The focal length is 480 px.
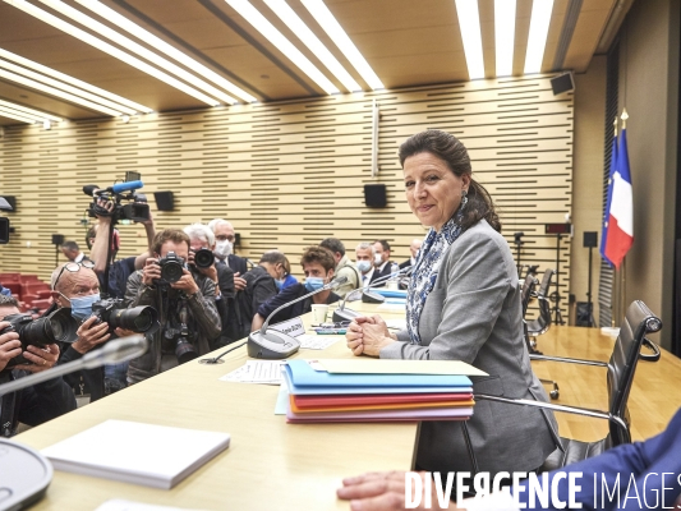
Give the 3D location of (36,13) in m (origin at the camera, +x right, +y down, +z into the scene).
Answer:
(-3.69, -2.94, 5.94)

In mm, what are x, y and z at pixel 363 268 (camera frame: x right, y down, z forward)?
(306, 176, 6314)

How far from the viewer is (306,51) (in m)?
6.87

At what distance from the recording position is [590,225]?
730cm

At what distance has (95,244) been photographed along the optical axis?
330cm

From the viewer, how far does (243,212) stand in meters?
9.05

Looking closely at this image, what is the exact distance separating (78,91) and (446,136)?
911cm

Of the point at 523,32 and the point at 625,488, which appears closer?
the point at 625,488

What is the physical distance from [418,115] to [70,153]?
7494 millimetres

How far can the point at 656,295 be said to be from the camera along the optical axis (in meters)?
4.90

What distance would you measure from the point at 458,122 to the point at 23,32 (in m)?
6.28

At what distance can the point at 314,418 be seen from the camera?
106cm

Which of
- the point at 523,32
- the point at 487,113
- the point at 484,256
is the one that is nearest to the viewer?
the point at 484,256

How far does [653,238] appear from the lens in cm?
509

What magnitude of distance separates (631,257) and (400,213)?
11.3 ft

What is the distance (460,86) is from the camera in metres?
7.77

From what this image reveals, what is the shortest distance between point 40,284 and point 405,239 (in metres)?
5.70

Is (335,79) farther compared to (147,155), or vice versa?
(147,155)

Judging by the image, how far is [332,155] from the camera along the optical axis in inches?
335

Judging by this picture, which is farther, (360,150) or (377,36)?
(360,150)

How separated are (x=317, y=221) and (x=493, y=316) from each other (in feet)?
24.1

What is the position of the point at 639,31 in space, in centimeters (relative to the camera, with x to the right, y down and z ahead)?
(359, -269, 567)

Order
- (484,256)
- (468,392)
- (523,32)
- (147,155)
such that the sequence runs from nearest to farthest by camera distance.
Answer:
(468,392), (484,256), (523,32), (147,155)
